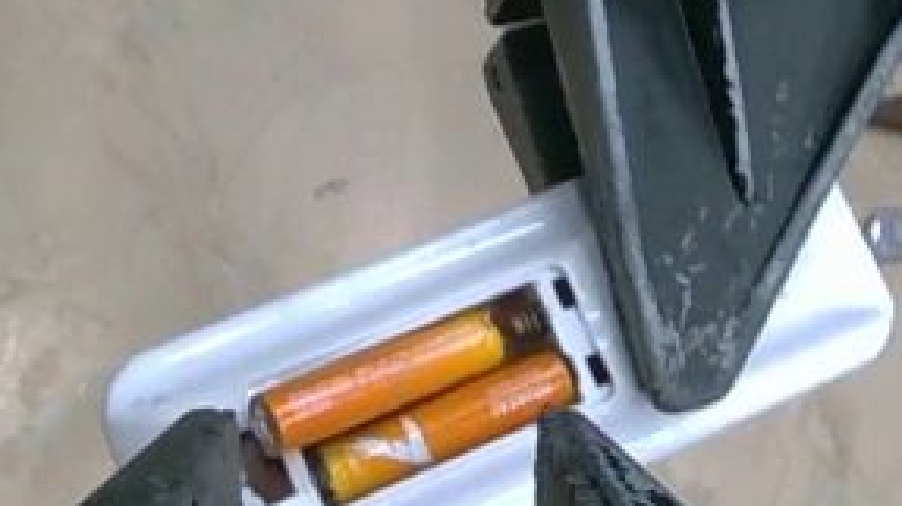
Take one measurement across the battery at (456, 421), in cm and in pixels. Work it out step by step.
Real size ~ 4.4 cm
Endpoints: (319, 480), (573, 372)
Apparent size = sqrt((573 - 319)**2 + (480 - 372)**2) = 276 px
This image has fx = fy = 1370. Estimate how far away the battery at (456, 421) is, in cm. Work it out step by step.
Distance = focal length * real size / apparent size = 1370 * 4.4 / 276 = 21.8 cm
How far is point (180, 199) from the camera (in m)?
0.421
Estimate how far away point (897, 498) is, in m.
0.502
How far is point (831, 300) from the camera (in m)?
0.230
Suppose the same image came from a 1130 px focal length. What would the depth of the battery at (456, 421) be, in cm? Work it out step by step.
Distance = focal length * real size / apparent size = 1130 * 4.4 / 276 = 18.0 cm
